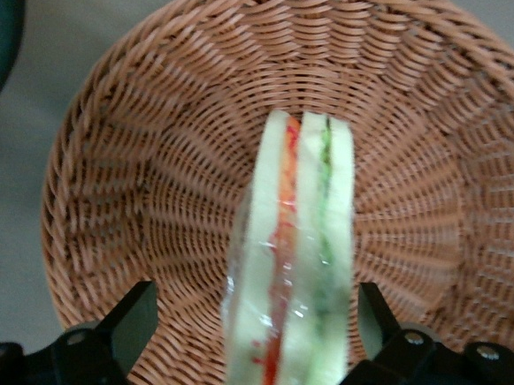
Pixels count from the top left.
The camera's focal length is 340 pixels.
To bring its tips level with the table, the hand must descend 8.1 centimeters.
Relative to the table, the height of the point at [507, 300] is 4.1 centimeters.
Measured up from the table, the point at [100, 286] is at 3.9 centimeters.
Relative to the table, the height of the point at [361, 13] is 4.7 centimeters.
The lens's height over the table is 23.4 centimeters.
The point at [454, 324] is 2.3 centimeters above the table.
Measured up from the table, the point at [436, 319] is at 1.5 centimeters.
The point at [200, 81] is 1.8 centimeters above the table.
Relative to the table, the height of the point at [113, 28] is 0.0 centimeters.
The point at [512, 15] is 0.0 centimeters above the table.
